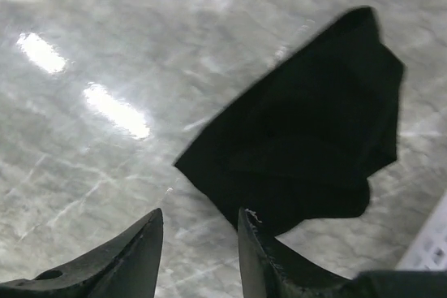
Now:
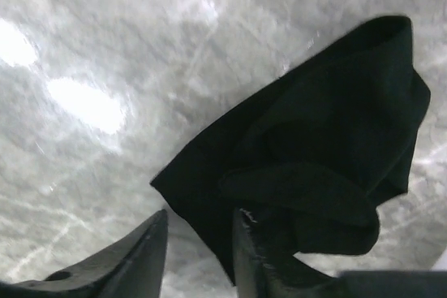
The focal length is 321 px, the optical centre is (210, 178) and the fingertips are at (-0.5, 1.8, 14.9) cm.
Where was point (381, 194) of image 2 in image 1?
[373, 160]
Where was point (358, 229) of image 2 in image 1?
[351, 192]
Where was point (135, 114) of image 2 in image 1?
[157, 87]
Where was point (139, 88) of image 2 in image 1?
[162, 66]
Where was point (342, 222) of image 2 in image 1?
[334, 185]
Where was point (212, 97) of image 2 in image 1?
[221, 72]
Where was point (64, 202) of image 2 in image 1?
[97, 161]
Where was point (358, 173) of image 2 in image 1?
[347, 139]
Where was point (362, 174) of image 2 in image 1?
[350, 143]
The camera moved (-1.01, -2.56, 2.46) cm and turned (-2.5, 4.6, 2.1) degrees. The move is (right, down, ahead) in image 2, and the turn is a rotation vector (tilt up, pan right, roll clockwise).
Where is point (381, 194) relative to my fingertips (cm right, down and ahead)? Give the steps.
Match in image 1: (373, 160)
Lens distortion: small
With the camera's turn undone = (373, 160) rotated by (2.5, -4.6, -2.1) degrees = (341, 141)
Parallax in y = 141 − 194 = -53 px
Pixels from centre = 141 − 178 = -37 px
Depth = (focal length × move down − pixels from centre × move ahead) / parallax = (321 × (-2.56) − (-37) × 2.46) / (-53) = (-821.76 − (-91.02)) / (-53) = -730.74 / (-53) = 13.8 cm
Right of the camera = (x − centre x) × depth / focal length = (381 − 210) × 13.8 / 321 = 7.4 cm
Down from the camera = (y − centre y) × depth / focal length = (194 − 178) × 13.8 / 321 = 0.7 cm
Offset = (right, down, depth) − fingertips = (7.4, 0.7, 13.8) − (-0.5, 1.8, 14.9) = (7.9, -1.1, -1.1) cm
Would closing now pinch that exact spot? no
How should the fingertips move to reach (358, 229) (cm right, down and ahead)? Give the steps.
Match in image 1: (351, 192)
Lens distortion: small
With the camera's turn undone = (351, 192) rotated by (2.5, -4.6, -2.1) degrees = (321, 173)
Parallax in y = 173 − 229 = -56 px
Pixels from centre = 173 − 178 = -5 px
Depth = (focal length × move down − pixels from centre × move ahead) / parallax = (321 × (-2.56) − (-5) × 2.46) / (-56) = (-821.76 − (-12.3)) / (-56) = -809.46 / (-56) = 14.5 cm
Right of the camera = (x − centre x) × depth / focal length = (358 − 210) × 14.5 / 321 = 6.7 cm
Down from the camera = (y − centre y) × depth / focal length = (229 − 178) × 14.5 / 321 = 2.3 cm
Offset = (right, down, depth) − fingertips = (6.7, 2.3, 14.5) − (-0.5, 1.8, 14.9) = (7.2, 0.5, -0.4) cm
Would closing now pinch that exact spot? no
